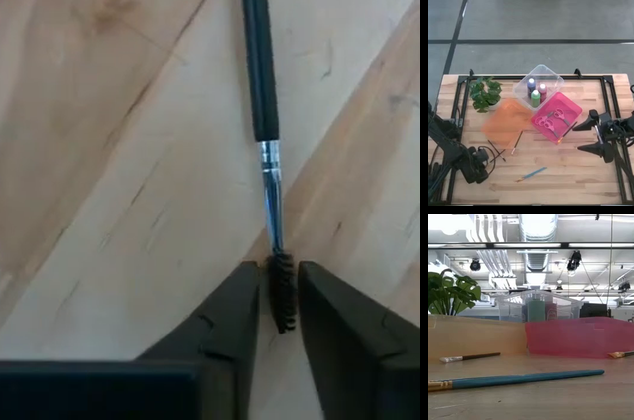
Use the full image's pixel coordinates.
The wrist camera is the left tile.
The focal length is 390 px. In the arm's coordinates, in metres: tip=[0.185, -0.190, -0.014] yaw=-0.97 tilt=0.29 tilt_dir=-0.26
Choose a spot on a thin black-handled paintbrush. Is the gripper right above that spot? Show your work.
Thin black-handled paintbrush: pixel (262, 97)
Spot straight below the gripper: (279, 276)
Offset right in the image ≈ -0.005 m
Offset up in the image ≈ 0.049 m
Image right, in the arm's axes = (cos(yaw), sin(yaw)) = (cos(-0.97), sin(-0.97)) = (0.565, -0.825)
Image up, in the arm's axes = (-sin(yaw), cos(yaw)) = (0.825, 0.565)
Move = offset right × image right + offset up × image up = -0.005 × (0.565, -0.825) + 0.049 × (0.825, 0.565) = (0.038, 0.032) m
Goal = tip + move = (0.185, -0.190) + (0.038, 0.032) = (0.223, -0.158) m
Distance to move = √(0.038² + 0.032²) = 0.050 m
Lined up (within 0.02 m)? 0.050 ≥ 0.02, so no
